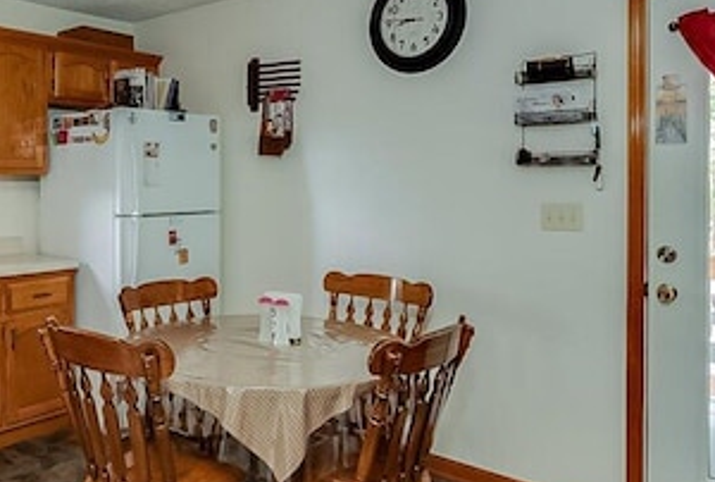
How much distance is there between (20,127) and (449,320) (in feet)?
8.00

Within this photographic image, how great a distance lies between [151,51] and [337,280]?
88.3 inches

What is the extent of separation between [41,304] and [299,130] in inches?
64.8

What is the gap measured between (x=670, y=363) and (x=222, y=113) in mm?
2543

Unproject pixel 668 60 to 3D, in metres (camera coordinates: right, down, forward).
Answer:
(1.12, -0.68, 2.80)

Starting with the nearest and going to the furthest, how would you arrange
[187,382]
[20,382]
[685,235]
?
[187,382], [685,235], [20,382]

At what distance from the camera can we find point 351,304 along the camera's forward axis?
3097 mm

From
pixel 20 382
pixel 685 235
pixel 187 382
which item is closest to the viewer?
pixel 187 382

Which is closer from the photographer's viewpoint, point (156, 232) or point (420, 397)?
point (420, 397)

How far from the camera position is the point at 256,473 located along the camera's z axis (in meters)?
2.97

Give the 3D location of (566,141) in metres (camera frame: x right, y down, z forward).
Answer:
(0.82, -0.41, 3.02)

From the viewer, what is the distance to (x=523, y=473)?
3.24 m

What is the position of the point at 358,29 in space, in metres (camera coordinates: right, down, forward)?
(-0.01, -1.06, 3.49)

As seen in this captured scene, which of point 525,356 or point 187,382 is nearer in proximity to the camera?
point 187,382

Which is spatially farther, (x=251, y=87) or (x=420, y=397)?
(x=251, y=87)

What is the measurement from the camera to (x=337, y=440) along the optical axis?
8.21ft

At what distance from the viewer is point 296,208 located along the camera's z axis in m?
3.78

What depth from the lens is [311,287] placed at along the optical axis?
3777mm

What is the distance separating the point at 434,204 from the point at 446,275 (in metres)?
0.33

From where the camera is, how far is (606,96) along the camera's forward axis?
292 centimetres

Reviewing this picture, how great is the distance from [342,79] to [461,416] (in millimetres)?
1693

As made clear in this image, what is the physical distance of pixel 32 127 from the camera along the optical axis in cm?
360

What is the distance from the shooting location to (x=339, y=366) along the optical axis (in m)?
2.30
